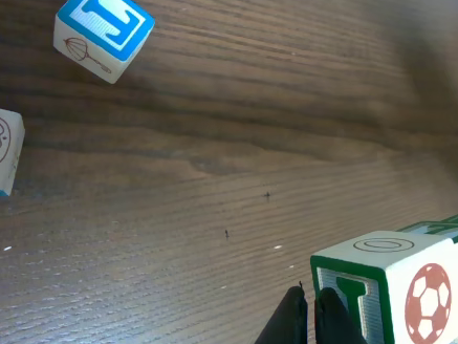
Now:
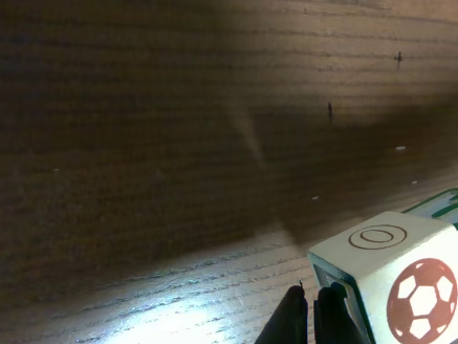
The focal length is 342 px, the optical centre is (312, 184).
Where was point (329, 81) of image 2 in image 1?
[224, 217]
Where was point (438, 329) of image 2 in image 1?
moved
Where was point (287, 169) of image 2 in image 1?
[203, 272]
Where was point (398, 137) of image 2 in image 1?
[275, 241]
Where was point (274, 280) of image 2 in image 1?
[201, 343]
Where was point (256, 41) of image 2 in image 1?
[177, 205]
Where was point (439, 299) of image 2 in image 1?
moved
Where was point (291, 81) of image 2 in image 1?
[200, 222]
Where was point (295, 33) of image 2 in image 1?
[200, 196]
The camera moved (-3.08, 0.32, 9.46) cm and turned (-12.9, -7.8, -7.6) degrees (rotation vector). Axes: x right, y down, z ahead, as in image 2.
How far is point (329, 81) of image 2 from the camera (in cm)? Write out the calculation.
Match in image 1: (224, 217)
Lens distortion: small
Without the rotation = (224, 217) rotated by (12.9, 7.8, 7.6) degrees = (273, 131)
Shift in x = 273 - 329 = -56 px
Pixels from centre = 273 - 312 = -39 px
Depth = (focal length * move right - pixels from centre * move ahead) / shift = (342 * (-3.08) - (-39) * 9.46) / (-56) = (-1053.36 - (-368.94)) / (-56) = -684.42 / (-56) = 12.2 cm
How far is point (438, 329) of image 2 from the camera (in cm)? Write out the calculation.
Match in image 1: it moved, so can't triangulate
Estimated depth: about 8.4 cm
